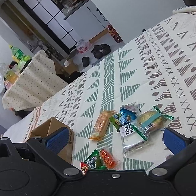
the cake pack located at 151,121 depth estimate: 11.3 inches.
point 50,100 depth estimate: 36.5 inches.
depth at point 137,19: 56.1 inches.
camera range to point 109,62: 26.6 inches.
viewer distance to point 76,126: 20.9 inches.
